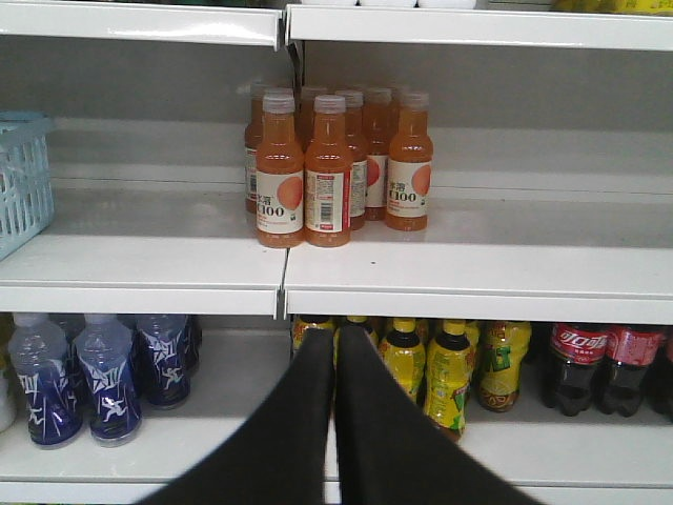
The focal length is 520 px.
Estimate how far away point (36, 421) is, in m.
0.729
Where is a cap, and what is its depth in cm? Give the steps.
Location: (328, 104)
Endpoints: (314, 104), (345, 104)
Size in pixels = 345 - 314 = 31 px
Actual size ~ 3.8 cm
Distance from the camera = focal length * actual size / size in pixels = 520 * 3.8 / 31 = 63.7 cm
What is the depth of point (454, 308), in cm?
60.6
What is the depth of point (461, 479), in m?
0.063
